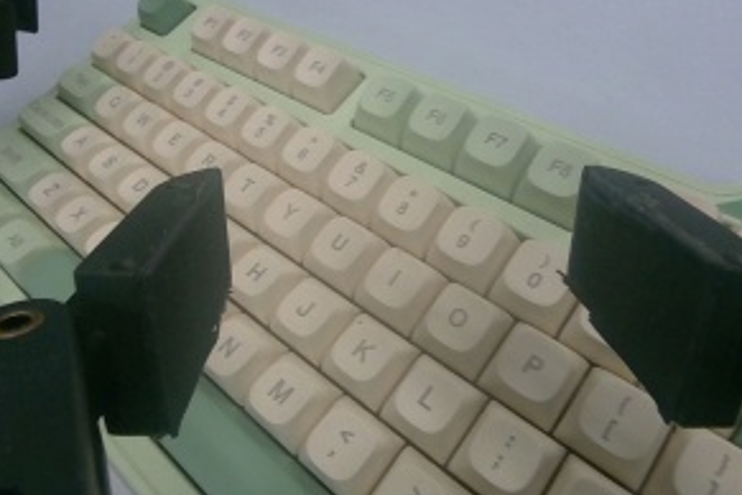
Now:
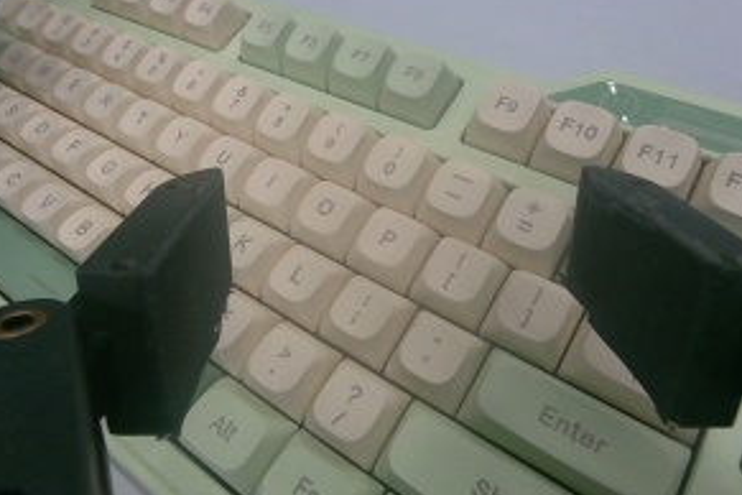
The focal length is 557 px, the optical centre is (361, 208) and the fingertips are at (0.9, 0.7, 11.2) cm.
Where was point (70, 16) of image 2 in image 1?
[172, 63]
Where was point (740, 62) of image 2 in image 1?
out of view
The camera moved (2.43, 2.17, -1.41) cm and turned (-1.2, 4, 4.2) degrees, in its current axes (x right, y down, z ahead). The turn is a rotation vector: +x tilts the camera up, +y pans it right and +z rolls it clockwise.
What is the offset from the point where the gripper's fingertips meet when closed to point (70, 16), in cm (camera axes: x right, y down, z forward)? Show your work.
Same point in image 1: (172, 63)
Lens distortion: small
Without the rotation = (172, 63) rotated by (1.2, -4, -4.2) degrees = (115, 62)
Disparity in y = 62 - 16 = 46 px
Pixels from centre = 62 - 208 = -146 px
Depth = (focal length * move down - pixels from centre * move ahead) / disparity = (557 * 2.17 - (-146) * (-1.41)) / 46 = (1208.69 - 205.86) / 46 = 1002.83 / 46 = 21.8 cm
Right of the camera: about -11.6 cm
Down from the camera: about -7.6 cm
From the fingertips = (right, down, depth) - fingertips = (-11.6, -7.6, 21.8) - (0.9, 0.7, 11.2) = (-12.5, -8.3, 10.6) cm
Would the fingertips close on that exact spot? no
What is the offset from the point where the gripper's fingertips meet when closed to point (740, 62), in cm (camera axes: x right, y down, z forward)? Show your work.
Same point in image 1: out of view, so can't triangulate
Depth by eye: about 18.7 cm
Right of the camera: about 12.9 cm
Down from the camera: about -5.0 cm
From the fingertips = (right, down, depth) - fingertips = (12.9, -5.0, 18.7) - (0.9, 0.7, 11.2) = (12.0, -5.7, 7.5) cm
Would the fingertips close on that exact spot? no
